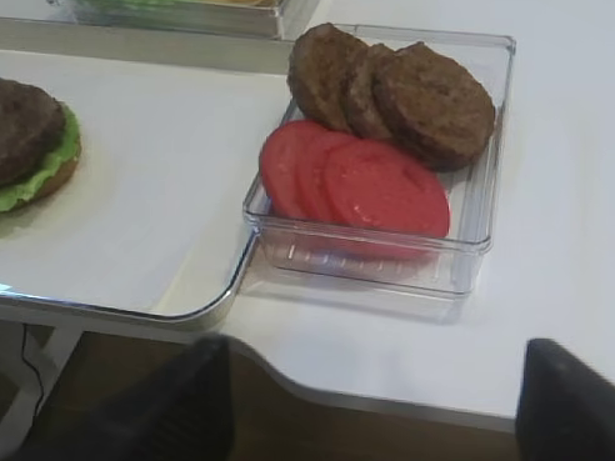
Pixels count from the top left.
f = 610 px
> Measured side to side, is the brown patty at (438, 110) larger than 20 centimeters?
No.
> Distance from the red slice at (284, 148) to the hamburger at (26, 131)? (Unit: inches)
~6.6 inches.
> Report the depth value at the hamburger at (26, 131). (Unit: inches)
~15.0 inches.
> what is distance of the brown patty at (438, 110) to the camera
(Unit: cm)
~39.1 centimeters.
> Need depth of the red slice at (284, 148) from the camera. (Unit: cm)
~34.9 centimeters.
